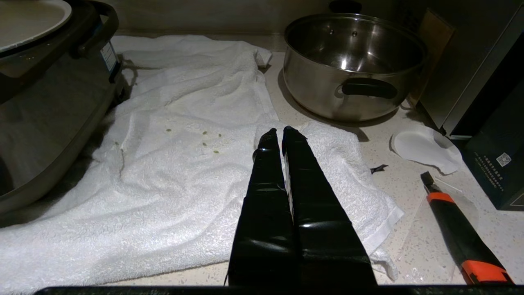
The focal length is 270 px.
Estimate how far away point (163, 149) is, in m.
0.408
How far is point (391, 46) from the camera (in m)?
0.520
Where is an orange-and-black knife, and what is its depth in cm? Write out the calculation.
Pixel: (458, 229)
Edges: (446, 245), (472, 225)
Span in pixels = √((472 - 446)² + (245 - 225)²) = 33 px
Real span ≈ 4.1 cm
Distance from the camera = focal length × real span / span in pixels = 270 × 4.1 / 33 = 33.5 cm
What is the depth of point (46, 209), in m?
0.333
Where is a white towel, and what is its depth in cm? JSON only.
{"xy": [163, 172], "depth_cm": 37.9}
